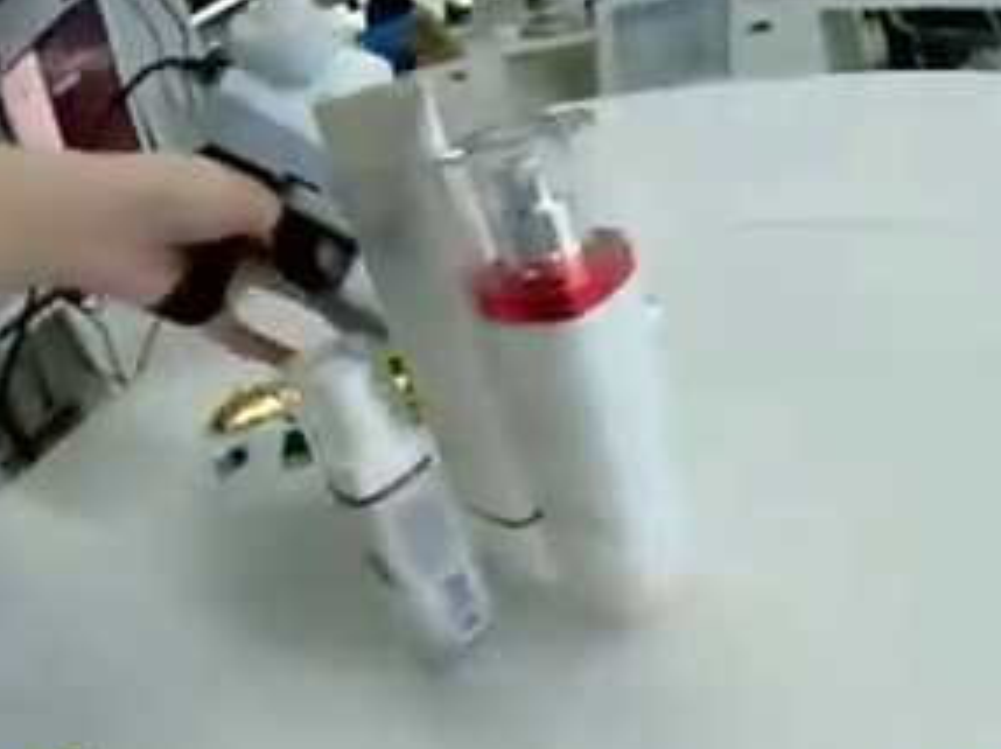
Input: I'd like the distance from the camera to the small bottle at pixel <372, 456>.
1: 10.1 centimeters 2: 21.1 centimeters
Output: 2
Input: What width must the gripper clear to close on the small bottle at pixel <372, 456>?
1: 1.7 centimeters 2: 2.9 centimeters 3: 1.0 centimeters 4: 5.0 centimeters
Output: 2
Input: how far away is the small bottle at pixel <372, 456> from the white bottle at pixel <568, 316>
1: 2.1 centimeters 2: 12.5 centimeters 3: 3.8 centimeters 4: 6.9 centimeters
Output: 4
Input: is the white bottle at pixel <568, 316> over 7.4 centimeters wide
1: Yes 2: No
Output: 2
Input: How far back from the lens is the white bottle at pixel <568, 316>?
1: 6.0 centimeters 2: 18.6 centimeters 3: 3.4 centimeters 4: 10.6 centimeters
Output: 2
